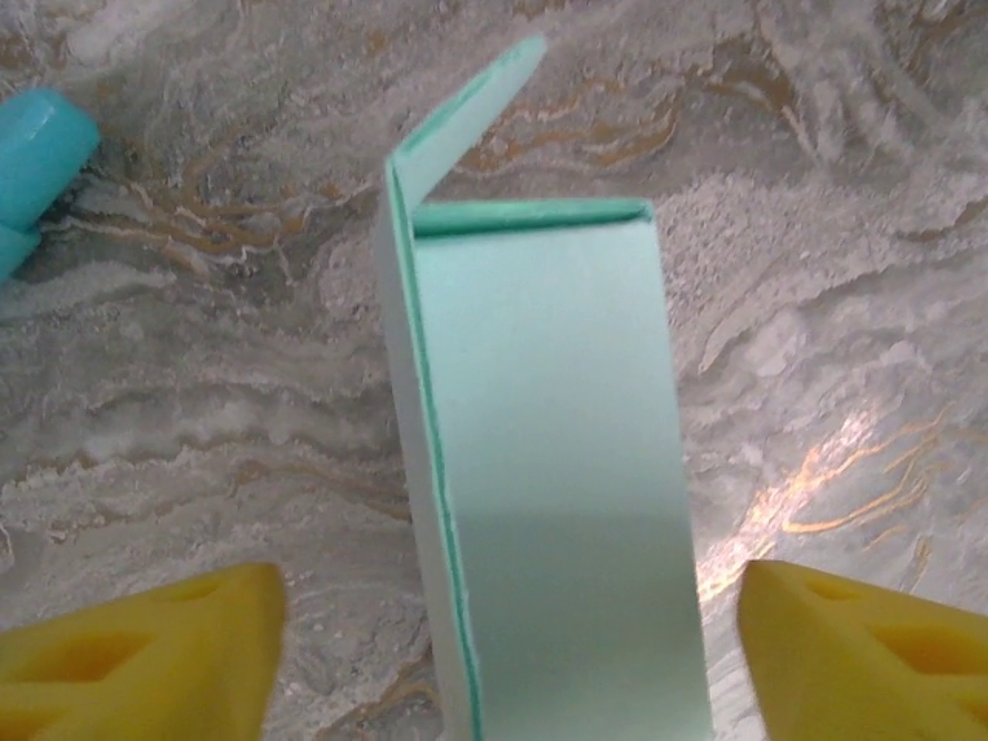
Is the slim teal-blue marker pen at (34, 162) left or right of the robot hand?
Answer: Pretty sure it's left.
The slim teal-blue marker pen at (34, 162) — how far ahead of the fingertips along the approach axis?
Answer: Approx. 4.0 in.
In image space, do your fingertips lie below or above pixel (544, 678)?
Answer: In the camera image, the fingertips are above pixel (544, 678).
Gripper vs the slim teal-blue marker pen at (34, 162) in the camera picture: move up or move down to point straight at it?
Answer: It's up.
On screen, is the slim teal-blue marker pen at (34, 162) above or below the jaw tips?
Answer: In the picture, the slim teal-blue marker pen at (34, 162) is above the jaw tips.
